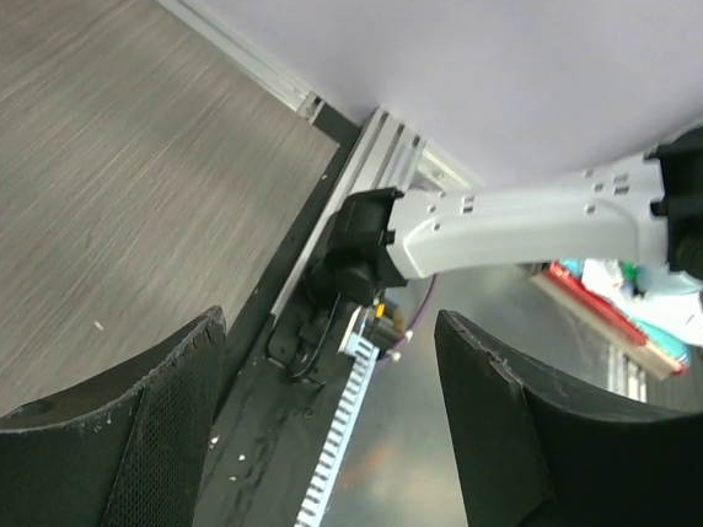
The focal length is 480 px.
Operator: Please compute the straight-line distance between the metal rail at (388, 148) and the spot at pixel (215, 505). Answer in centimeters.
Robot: Roughly 49.0 centimeters.
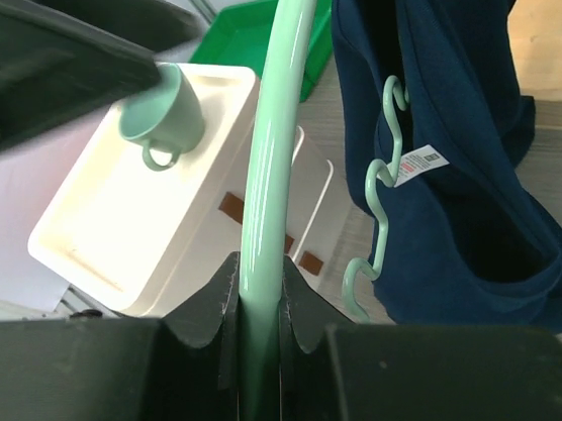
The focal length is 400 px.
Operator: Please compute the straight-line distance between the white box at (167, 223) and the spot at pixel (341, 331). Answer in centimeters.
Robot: Roughly 35.1 centimeters.
